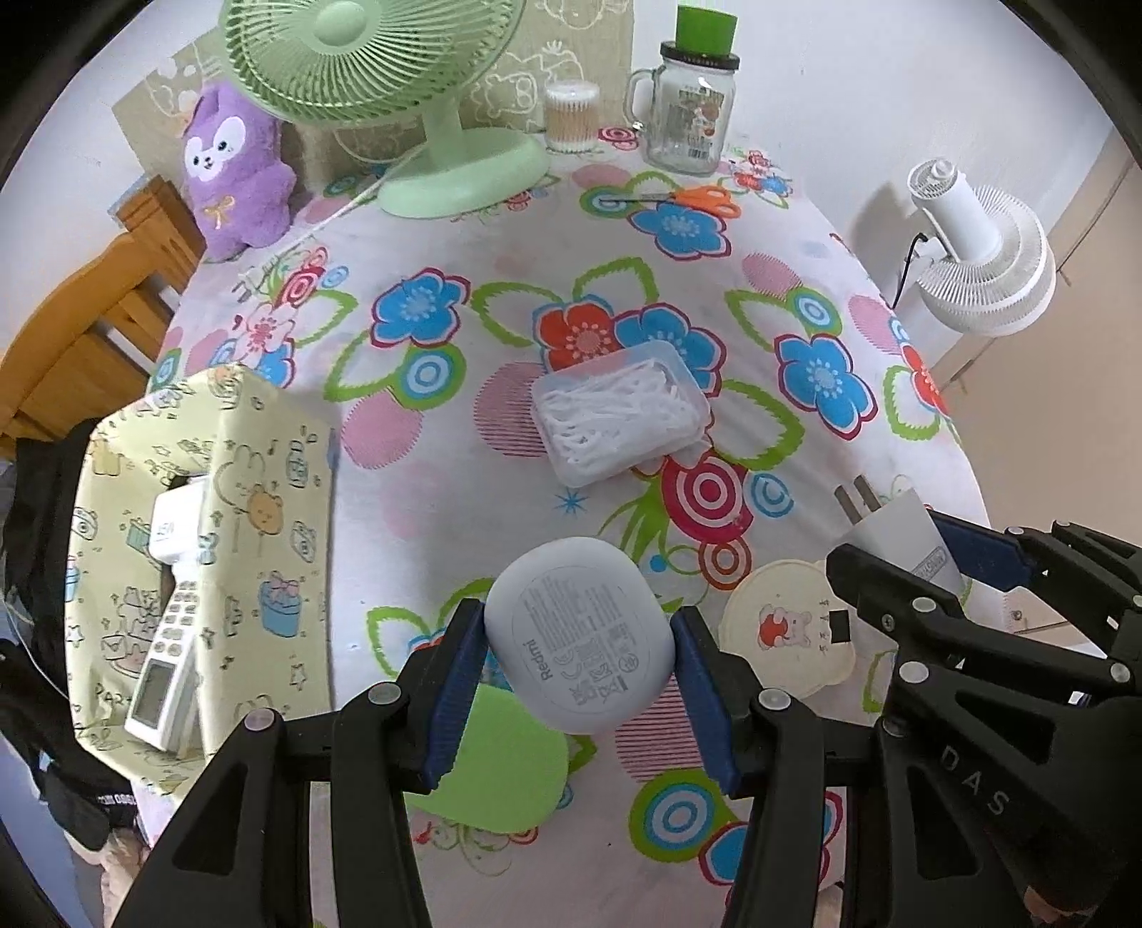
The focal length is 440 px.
In a NumPy image array indexed as img[row, col] with row 0 at the top, is the row index of the charger at x=896, y=532 smaller than that of the green round lid at x=500, y=775?
=> yes
If you convert top-origin pixel y to y-up coordinates using y' = height - y, which has the smaller y', the charger at x=896, y=532 or the green round lid at x=500, y=775?
=> the green round lid
Turning the photo upside down by spinning it 180 degrees, on which side would the cream cartoon lid at x=786, y=632 appear, left or right?
=> left
Suppose the arm on whichever side of the frame is closer handles the yellow patterned fabric bin at x=215, y=543. Is that the left-side arm?
=> yes
To back away from the yellow patterned fabric bin at x=215, y=543, should the gripper move toward the right or left side of the image?
=> right
To get the charger at x=896, y=532 more centred, should the arm rotate the camera a bit left?
=> no
